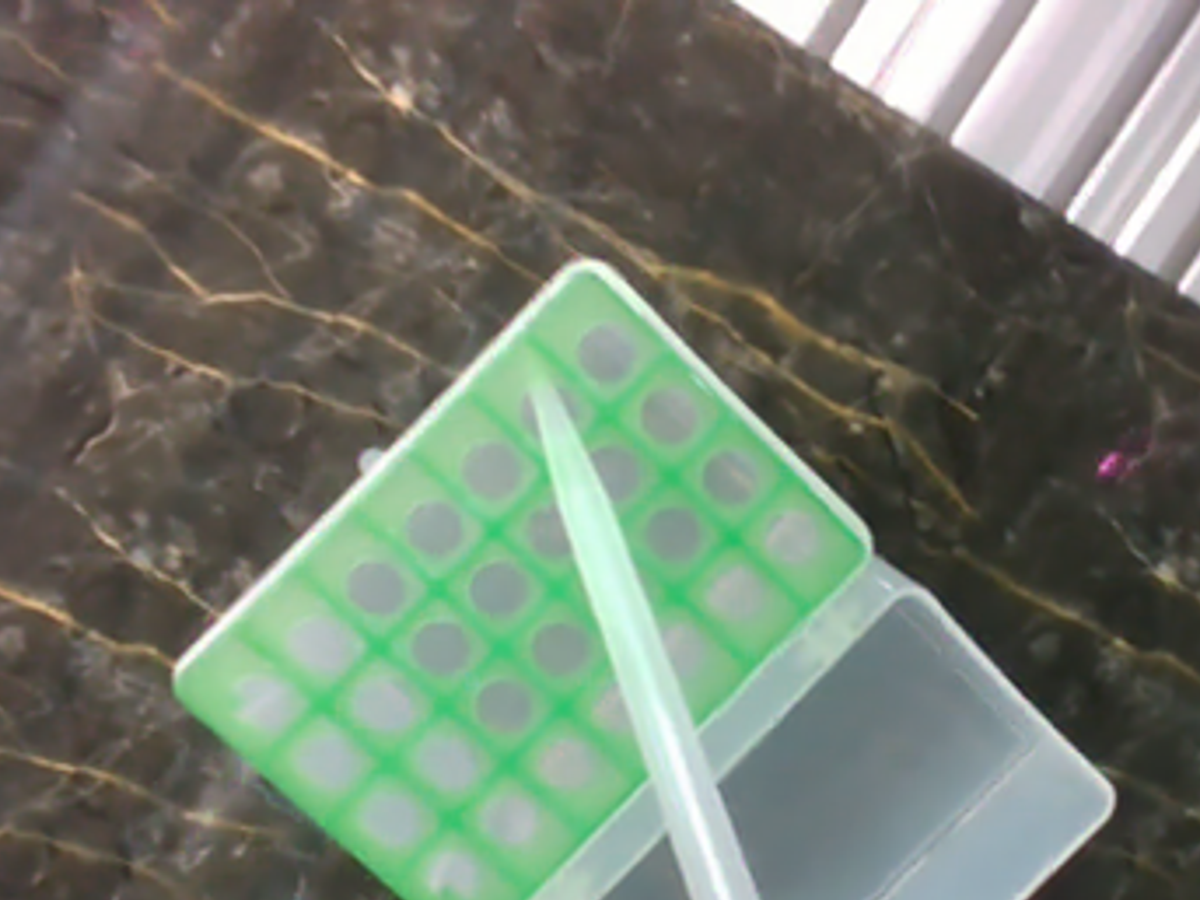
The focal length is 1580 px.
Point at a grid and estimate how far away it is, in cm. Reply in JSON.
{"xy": [397, 677], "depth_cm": 32.8}
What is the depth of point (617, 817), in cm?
34.3
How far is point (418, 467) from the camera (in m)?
0.32
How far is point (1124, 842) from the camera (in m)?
0.48
